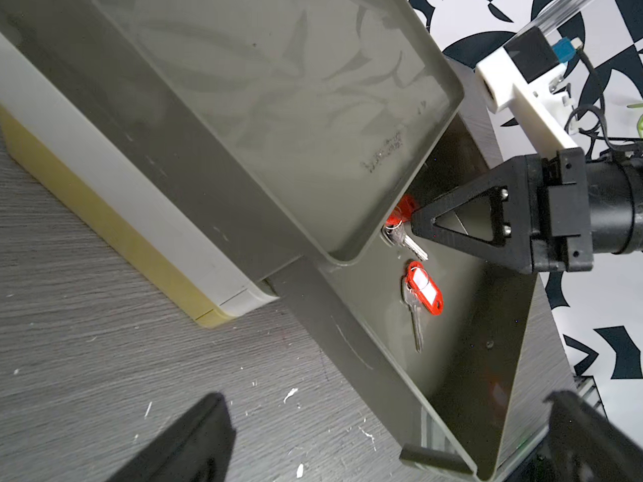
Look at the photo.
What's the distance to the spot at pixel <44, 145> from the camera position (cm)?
23.6cm
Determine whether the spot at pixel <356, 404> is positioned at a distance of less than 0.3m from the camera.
no
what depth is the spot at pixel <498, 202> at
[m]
0.191m
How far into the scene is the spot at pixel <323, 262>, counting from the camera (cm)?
14.4cm
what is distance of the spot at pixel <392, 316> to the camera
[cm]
23.7cm
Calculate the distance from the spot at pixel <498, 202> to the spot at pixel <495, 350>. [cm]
11.7cm
